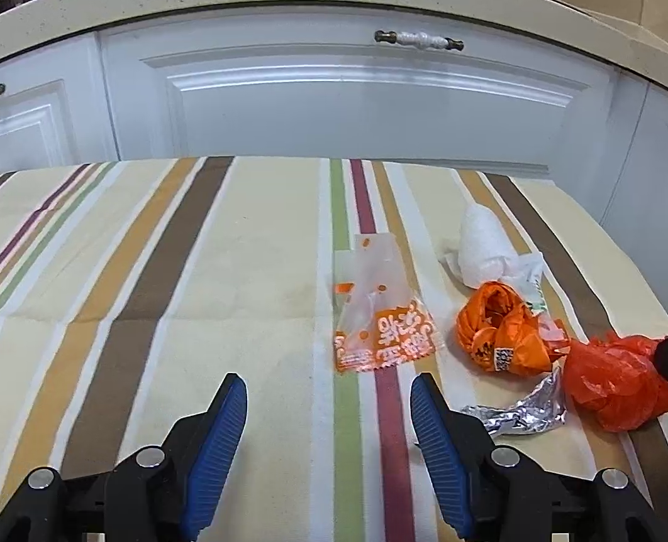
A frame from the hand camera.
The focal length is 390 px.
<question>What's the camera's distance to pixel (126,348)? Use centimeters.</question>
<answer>18.8</answer>
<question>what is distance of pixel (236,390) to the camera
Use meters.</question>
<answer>0.114</answer>
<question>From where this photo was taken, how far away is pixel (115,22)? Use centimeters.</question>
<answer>33.1</answer>
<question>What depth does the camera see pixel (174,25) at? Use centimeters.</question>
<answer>35.8</answer>
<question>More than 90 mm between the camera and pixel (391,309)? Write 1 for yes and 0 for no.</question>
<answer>1</answer>
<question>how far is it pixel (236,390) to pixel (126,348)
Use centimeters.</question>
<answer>11.1</answer>
